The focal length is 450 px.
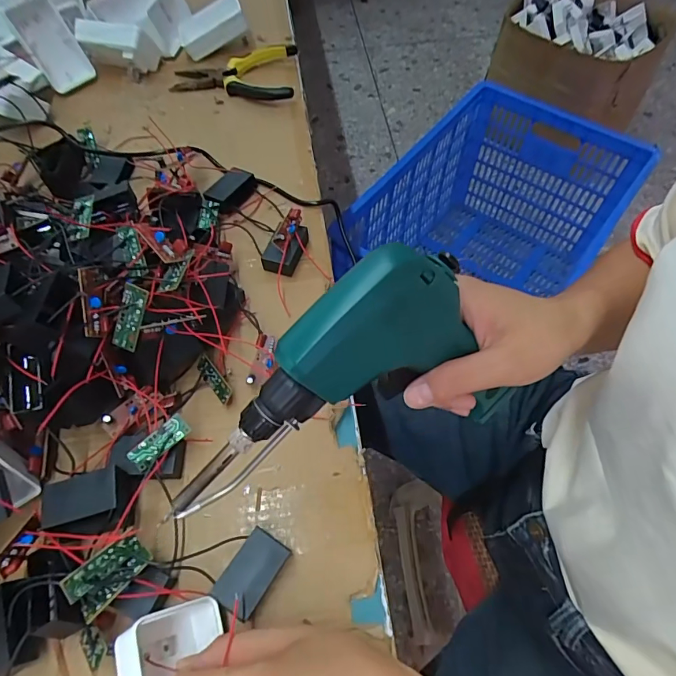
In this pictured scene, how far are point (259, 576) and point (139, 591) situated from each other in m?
0.073

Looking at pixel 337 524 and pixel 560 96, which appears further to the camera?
pixel 560 96

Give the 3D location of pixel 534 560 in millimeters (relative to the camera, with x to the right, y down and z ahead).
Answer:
(164, 186, 375)

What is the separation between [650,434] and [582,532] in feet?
0.314

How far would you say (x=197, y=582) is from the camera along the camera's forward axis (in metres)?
0.290

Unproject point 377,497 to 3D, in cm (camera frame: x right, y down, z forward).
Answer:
(9.2, 37.3, 104.6)

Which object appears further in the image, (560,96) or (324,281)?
(560,96)

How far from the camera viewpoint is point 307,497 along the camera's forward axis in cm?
32.4

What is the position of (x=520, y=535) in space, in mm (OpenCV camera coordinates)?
(157, 170, 386)

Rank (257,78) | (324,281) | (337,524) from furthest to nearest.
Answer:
(257,78) > (324,281) > (337,524)

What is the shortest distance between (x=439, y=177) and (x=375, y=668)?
4.018ft

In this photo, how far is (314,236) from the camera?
441 mm

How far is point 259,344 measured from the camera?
35.4cm

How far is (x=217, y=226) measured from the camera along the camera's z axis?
1.435ft

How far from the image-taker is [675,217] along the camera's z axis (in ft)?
1.070

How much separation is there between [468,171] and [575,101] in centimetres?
32.5

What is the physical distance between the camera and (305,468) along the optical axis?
332 millimetres

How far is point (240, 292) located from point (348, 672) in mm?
282

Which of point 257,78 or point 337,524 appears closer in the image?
point 337,524

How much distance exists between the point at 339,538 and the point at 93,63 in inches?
24.90

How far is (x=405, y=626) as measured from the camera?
91.2 cm

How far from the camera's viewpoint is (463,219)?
4.686 feet

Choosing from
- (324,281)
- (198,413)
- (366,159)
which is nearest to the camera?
(198,413)
